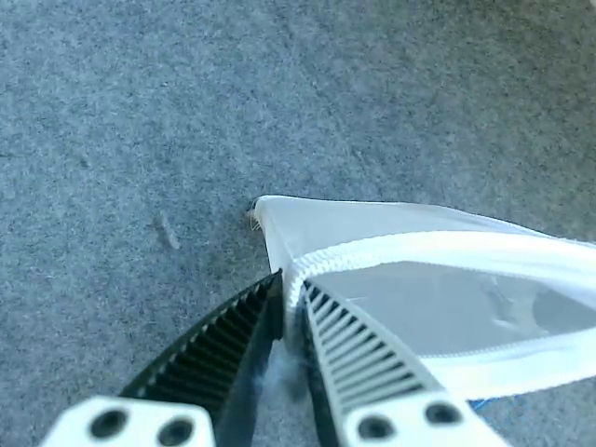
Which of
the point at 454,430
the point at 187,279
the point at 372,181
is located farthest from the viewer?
the point at 372,181

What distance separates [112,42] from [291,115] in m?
0.151

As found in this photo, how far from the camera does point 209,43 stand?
0.344 meters

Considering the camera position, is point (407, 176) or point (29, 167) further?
point (407, 176)

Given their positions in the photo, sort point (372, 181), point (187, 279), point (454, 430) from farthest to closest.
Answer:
point (372, 181) → point (187, 279) → point (454, 430)

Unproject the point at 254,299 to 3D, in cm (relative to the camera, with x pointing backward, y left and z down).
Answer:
(-12.2, 1.2, 2.2)

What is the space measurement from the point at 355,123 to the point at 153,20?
18.3 centimetres

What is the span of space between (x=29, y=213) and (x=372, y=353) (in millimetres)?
284

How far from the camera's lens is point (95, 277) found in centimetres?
28.9

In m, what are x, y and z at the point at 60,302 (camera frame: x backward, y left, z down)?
(-0.282, 0.157, 0.052)

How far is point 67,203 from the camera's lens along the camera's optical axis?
0.977ft

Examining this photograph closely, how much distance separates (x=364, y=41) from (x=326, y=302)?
1.031 ft

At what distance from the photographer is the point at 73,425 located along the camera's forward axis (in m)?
0.071

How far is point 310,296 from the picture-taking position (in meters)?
0.121

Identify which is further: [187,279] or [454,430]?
[187,279]

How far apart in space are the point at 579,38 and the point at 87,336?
501mm

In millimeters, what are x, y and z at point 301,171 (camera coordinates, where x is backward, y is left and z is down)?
(-331, -4, -41)

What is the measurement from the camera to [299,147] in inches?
13.20

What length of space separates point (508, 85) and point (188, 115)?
0.284 meters

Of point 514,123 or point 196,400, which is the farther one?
point 514,123

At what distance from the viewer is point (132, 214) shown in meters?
0.302

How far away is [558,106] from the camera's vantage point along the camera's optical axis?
384 mm

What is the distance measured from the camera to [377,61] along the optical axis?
36.6 centimetres
